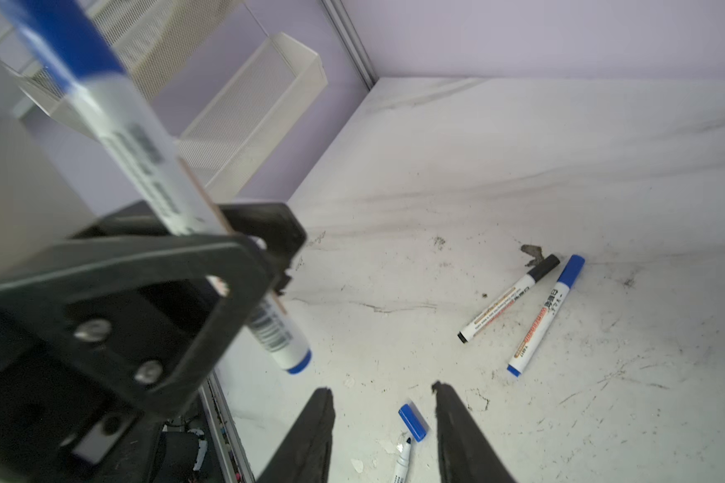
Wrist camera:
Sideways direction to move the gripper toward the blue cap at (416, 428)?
right
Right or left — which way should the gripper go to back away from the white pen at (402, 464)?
left
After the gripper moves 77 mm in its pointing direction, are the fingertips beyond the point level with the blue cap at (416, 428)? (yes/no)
no
